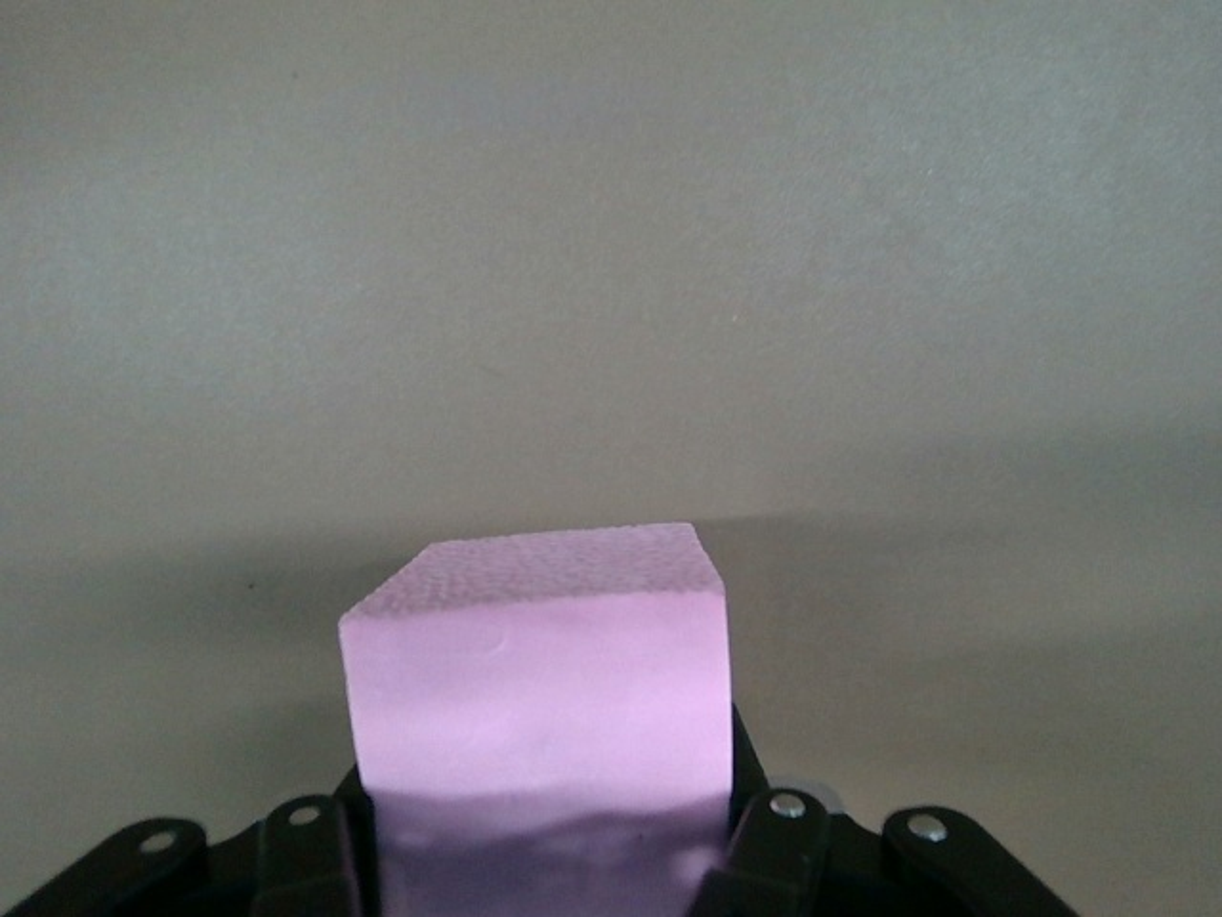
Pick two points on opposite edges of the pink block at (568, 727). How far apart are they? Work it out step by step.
Physical size: about 5.8 cm
Endpoints: (356, 744), (729, 715)
Size in the image = sqrt((729 - 356)^2 + (744 - 715)^2) = 374 px
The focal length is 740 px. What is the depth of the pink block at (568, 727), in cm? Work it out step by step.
Depth = focal length * physical size / size in the image = 740 * 5.8 / 374 = 11.5 cm
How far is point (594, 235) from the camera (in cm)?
20.7
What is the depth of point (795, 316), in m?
0.21
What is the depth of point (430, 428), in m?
0.21
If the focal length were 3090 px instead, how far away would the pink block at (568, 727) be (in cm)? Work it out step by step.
Depth = focal length * physical size / size in the image = 3090 * 5.8 / 374 = 47.9 cm
